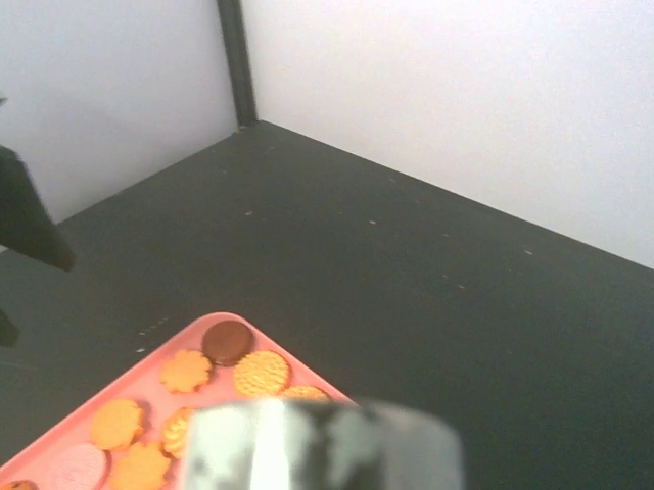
- I need to know which is nearer the camera, the point at column 492, row 451 or the point at column 96, row 141.
= point at column 492, row 451
- How much further from the camera does the point at column 96, row 249 appear to be than the point at column 27, row 417? (in cm) Just the number.
= 17
- Along the viewing direction, how far away is the point at column 631, row 55? (in cm) Just the number.
= 40
